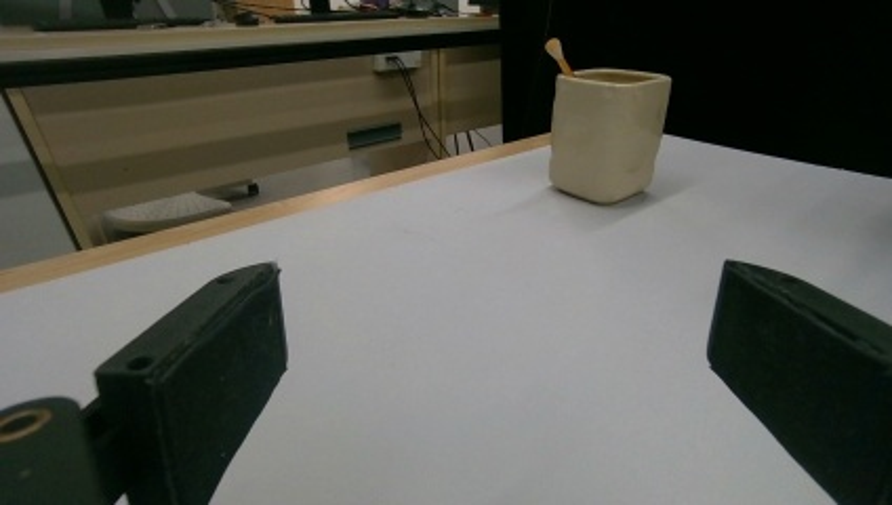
7 centimetres: is the cup wider than that? Answer yes or no.
Yes.
please estimate depth for the cup
Tell me briefly.
Depth: 37.2 centimetres.
